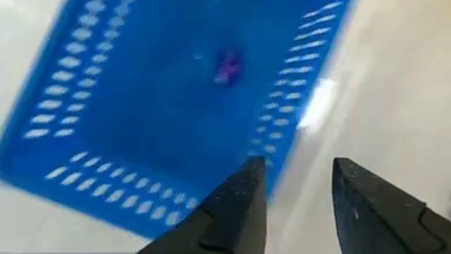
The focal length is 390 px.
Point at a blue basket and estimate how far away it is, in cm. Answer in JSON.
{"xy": [166, 66], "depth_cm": 22.2}
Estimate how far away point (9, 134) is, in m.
0.16
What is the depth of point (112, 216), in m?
0.17
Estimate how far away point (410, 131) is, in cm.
24.5
